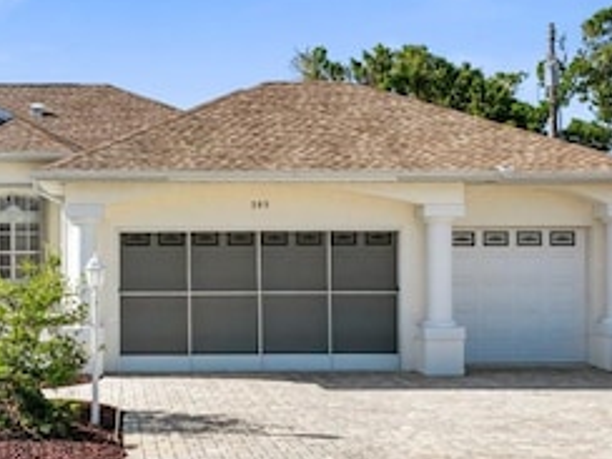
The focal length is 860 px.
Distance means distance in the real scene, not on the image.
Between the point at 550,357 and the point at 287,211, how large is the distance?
6.05 meters

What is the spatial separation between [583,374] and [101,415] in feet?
30.7

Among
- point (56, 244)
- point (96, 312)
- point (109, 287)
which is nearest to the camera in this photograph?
point (96, 312)

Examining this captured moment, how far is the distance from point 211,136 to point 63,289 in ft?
20.9

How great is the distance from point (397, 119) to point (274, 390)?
6.93m

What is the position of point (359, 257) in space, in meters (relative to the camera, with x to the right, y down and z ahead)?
(0.94, 0.52, 16.95)

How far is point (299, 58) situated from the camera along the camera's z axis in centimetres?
4553

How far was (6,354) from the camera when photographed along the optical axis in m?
9.94

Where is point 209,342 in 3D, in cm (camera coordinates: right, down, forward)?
(-181, 211, 1613)

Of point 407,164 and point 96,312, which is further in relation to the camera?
point 407,164

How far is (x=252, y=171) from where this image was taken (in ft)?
50.2

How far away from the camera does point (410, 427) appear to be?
455 inches

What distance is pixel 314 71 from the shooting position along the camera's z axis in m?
44.5

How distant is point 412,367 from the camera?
16.8m

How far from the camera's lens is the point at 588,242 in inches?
725

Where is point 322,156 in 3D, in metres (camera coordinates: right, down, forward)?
(0.23, -1.31, 16.10)

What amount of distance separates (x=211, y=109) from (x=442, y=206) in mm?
4881

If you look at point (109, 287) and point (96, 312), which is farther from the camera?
point (109, 287)

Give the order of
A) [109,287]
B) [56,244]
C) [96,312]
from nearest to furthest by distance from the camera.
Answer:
1. [96,312]
2. [109,287]
3. [56,244]

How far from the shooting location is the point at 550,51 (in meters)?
35.8

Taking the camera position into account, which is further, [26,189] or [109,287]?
[26,189]

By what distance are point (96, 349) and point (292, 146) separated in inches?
273

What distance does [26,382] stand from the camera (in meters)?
9.85
